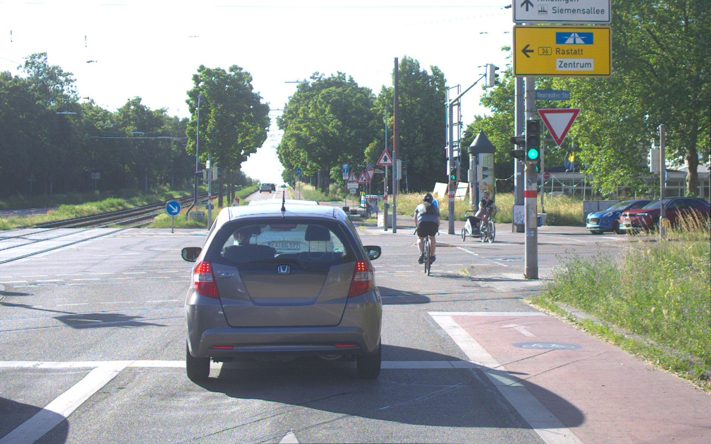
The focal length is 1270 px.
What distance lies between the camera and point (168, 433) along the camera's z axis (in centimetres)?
870

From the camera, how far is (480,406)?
9774 millimetres

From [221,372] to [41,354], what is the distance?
3.19 m

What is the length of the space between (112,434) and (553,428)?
3039 mm

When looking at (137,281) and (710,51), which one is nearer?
(137,281)

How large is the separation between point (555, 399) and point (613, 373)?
1.63 metres

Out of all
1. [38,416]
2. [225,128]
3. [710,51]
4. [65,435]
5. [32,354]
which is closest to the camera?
[65,435]

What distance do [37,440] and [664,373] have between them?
6.05 metres

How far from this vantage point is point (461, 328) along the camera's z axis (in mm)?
15676

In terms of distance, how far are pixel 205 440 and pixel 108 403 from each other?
1.64 meters

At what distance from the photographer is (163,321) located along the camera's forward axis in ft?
54.4

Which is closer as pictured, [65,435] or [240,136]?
[65,435]

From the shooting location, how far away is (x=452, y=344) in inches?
547

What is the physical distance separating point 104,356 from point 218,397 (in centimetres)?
292

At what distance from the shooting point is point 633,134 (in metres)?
72.5

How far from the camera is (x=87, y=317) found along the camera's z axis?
17.2 metres

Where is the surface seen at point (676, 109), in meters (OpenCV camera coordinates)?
(17.48, -5.80, 68.53)

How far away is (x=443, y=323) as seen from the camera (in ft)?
53.2

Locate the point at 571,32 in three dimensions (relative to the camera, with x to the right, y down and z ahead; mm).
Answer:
(4267, -3610, 24837)

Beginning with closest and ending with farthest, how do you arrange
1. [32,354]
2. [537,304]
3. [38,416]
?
[38,416] → [32,354] → [537,304]

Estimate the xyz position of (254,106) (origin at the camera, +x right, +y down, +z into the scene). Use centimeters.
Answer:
(-593, -663, 7618)

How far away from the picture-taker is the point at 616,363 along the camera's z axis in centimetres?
1245

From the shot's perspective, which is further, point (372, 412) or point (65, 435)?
point (372, 412)
